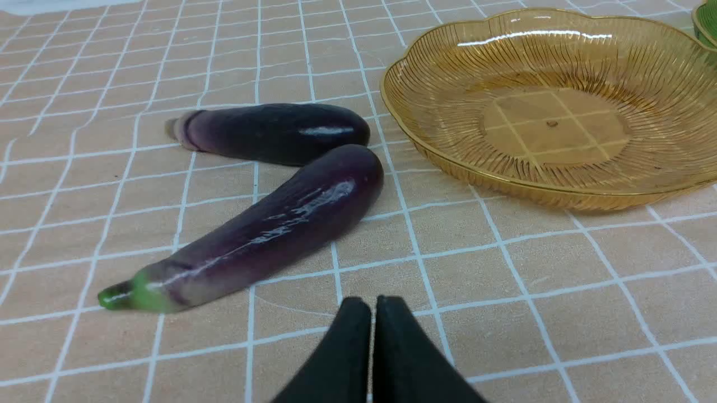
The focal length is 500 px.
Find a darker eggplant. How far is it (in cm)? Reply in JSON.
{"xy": [275, 133], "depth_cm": 33.7}
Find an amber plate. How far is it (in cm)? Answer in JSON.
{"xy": [549, 99], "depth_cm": 40.1}
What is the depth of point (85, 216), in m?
0.332
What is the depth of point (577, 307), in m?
0.256
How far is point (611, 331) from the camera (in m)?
0.245
